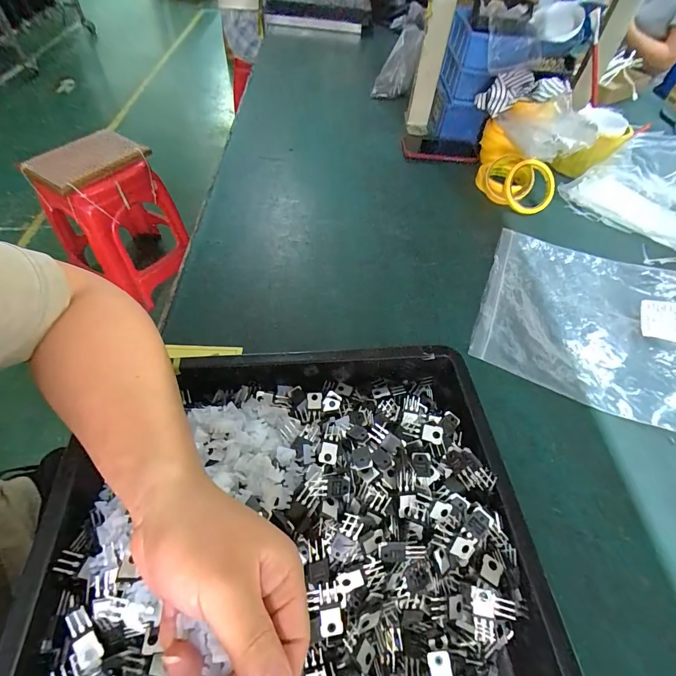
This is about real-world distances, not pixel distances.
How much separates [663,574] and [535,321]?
300 millimetres

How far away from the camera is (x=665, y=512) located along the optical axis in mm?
375

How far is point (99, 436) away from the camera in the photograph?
0.822 ft

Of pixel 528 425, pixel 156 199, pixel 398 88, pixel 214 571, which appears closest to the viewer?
pixel 214 571

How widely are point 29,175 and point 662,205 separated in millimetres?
1630

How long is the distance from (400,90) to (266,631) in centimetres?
121.7

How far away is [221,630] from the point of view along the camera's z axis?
0.569 ft

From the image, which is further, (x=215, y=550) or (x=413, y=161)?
(x=413, y=161)

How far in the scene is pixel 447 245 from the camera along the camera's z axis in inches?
23.69

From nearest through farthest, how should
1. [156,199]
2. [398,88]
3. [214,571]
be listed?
[214,571] < [398,88] < [156,199]

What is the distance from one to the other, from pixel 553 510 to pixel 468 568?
14.1 centimetres

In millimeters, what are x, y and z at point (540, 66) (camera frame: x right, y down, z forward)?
(432, -579, 774)

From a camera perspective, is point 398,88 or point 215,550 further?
point 398,88

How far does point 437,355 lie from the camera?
0.382m

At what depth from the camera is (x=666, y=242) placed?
2.142ft

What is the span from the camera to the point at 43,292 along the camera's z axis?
271mm

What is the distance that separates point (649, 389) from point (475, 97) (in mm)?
652

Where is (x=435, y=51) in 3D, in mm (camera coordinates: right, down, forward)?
(221, -652, 825)

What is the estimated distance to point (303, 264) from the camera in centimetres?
54.8

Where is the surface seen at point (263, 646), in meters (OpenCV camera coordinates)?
(-0.036, 0.150, 0.176)

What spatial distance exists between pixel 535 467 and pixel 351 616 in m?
0.245

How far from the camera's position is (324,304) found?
0.531 meters
